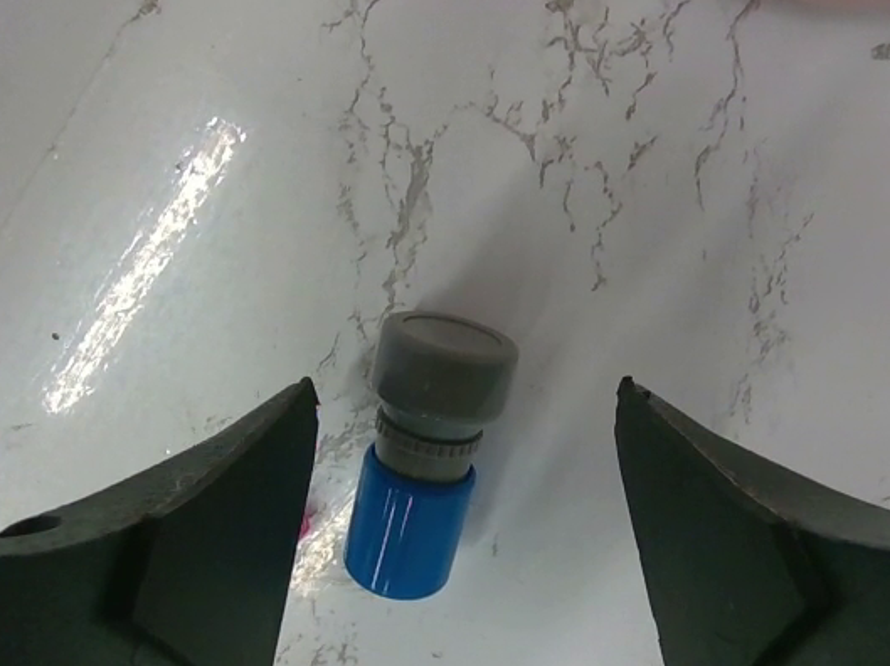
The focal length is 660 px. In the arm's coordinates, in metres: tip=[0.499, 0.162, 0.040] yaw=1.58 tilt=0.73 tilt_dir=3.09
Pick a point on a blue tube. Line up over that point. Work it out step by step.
Blue tube: pixel (426, 461)
Going straight down, the gripper lands at: (464, 402)
Gap right in the image ≈ -0.009 m
Gap up in the image ≈ -0.013 m
Image right, in the arm's axes = (cos(yaw), sin(yaw)) = (cos(1.58), sin(1.58)) = (-0.009, 1.000)
Image up, in the arm's axes = (-sin(yaw), cos(yaw)) = (-1.000, -0.009)
Move = gap right × image right + gap up × image up = -0.009 × (-0.009, 1.000) + (-0.013) × (-1.000, -0.009) = (0.013, -0.009) m
Target = tip + move = (0.499, 0.162) + (0.013, -0.009) = (0.512, 0.153) m
Distance to move = √(0.013² + (-0.009)²) = 0.016 m
Lined up to begin with (within 0.02 m)? 0.016 < 0.02, so yes
